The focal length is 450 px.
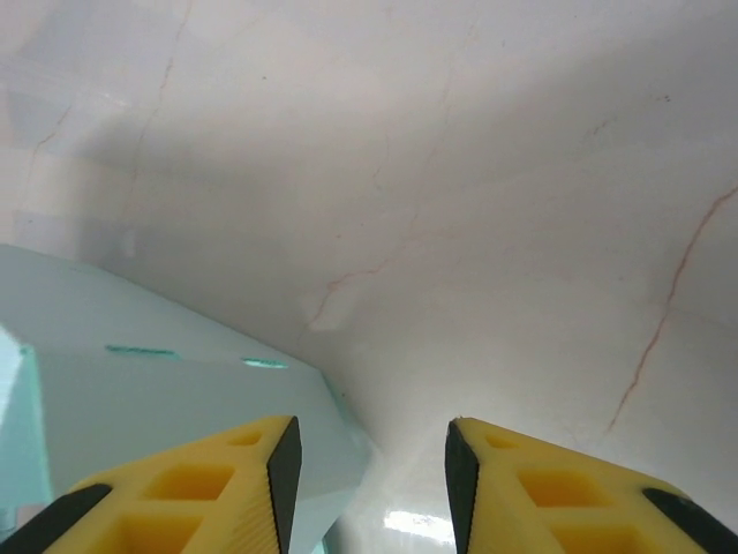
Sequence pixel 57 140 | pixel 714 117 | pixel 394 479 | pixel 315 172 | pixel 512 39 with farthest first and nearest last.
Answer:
pixel 57 140
pixel 315 172
pixel 394 479
pixel 512 39
pixel 714 117

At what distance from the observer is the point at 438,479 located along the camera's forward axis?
148 millimetres

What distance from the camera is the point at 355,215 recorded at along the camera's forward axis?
6.66 inches

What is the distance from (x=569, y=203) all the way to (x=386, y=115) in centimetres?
7.1

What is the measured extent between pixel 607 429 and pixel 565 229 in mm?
55

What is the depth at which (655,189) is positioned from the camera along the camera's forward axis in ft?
0.37

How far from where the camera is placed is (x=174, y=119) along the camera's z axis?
24.0 cm

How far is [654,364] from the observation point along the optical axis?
0.11 meters

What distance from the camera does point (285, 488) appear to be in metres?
0.08

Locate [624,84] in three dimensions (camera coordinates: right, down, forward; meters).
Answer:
(0.068, -0.050, 0.118)

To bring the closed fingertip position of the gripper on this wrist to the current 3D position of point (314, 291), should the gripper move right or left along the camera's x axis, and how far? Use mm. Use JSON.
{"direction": "left", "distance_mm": 22}

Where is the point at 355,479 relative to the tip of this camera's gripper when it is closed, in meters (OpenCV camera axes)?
(-0.005, 0.036, 0.062)

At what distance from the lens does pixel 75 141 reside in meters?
0.31

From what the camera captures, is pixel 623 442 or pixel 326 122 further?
pixel 326 122

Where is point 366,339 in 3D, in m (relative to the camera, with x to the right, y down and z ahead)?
(0.000, 0.023, 0.166)

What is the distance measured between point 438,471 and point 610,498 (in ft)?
0.31

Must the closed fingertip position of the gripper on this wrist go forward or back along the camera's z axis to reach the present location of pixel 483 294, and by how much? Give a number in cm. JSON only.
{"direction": "forward", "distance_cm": 4.6}

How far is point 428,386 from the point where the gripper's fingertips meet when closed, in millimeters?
60

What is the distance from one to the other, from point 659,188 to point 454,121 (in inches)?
2.46

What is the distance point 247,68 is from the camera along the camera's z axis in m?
0.21

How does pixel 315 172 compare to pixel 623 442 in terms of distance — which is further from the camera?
pixel 315 172

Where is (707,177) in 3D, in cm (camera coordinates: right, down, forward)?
(8.2, -2.4, 10.7)

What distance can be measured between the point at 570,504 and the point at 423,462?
0.285ft

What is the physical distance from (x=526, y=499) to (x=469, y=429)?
0.02 metres

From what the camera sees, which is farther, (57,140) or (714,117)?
(57,140)

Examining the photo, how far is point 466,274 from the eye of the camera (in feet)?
0.47

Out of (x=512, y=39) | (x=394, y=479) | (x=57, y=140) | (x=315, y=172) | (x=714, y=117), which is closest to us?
(x=714, y=117)
